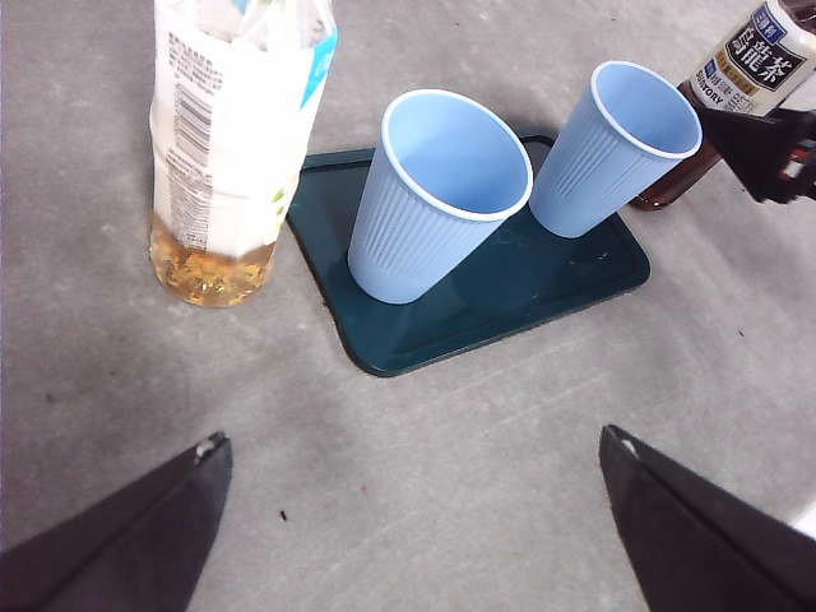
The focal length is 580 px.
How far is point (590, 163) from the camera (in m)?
0.389
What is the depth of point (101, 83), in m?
0.379
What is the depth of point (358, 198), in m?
0.404
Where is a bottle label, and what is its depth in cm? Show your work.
Pixel: (755, 69)
Edges: (726, 38), (784, 96)
Span in the image = √((784 − 726)² + (96 − 38)²) = 82 px
Physical span ≈ 5.6 cm
Depth = focal length × physical span / span in the image = 580 × 5.6 / 82 = 39.6 cm
